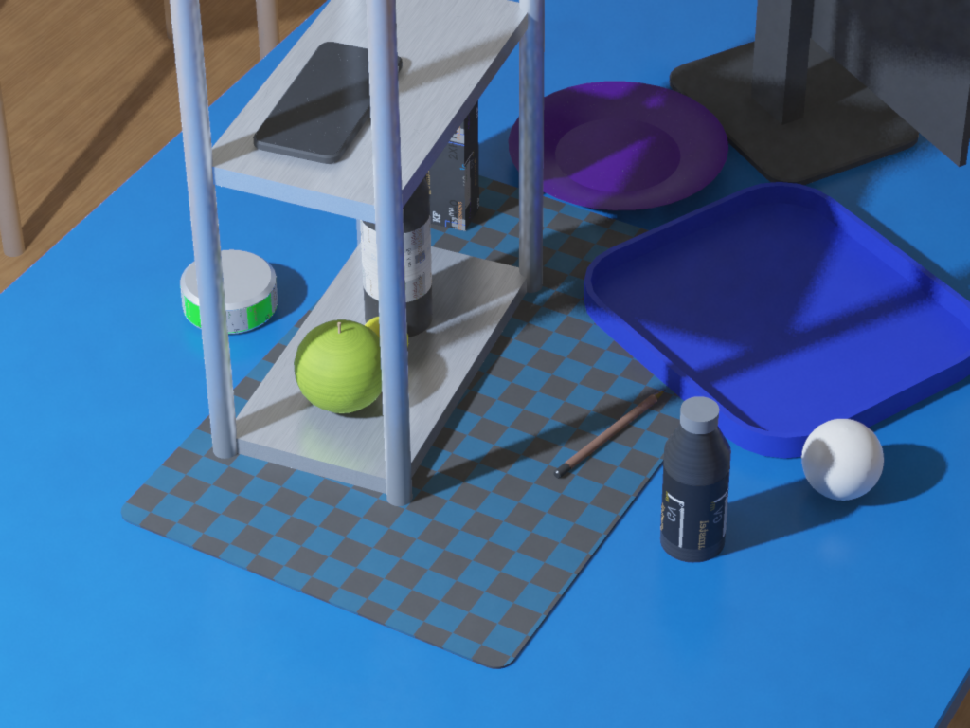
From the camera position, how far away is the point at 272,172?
83.37 inches

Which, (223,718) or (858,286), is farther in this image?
(858,286)

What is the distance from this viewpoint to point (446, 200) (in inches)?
99.67

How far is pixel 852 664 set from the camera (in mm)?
2131

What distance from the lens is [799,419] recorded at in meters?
2.340

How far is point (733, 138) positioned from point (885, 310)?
0.282 metres

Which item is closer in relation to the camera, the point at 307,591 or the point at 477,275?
the point at 307,591

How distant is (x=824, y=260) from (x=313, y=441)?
52.2 cm

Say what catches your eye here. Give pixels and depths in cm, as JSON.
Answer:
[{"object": "tray", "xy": [781, 315], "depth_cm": 244.7}, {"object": "bottle", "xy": [695, 484], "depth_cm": 216.2}]

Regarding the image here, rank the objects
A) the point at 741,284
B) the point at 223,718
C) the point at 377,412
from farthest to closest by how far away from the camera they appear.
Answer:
1. the point at 741,284
2. the point at 377,412
3. the point at 223,718

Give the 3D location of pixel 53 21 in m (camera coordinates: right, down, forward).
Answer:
(-0.637, -0.505, 4.060)

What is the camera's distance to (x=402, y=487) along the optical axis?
2.253m

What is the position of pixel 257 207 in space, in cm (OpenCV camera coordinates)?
(-21.4, -14.7, 258.3)

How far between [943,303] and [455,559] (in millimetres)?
535

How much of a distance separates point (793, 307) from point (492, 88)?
17.44 inches

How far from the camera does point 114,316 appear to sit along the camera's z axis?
2.461m

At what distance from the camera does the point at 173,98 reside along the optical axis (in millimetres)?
3908

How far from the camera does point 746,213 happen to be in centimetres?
256.0
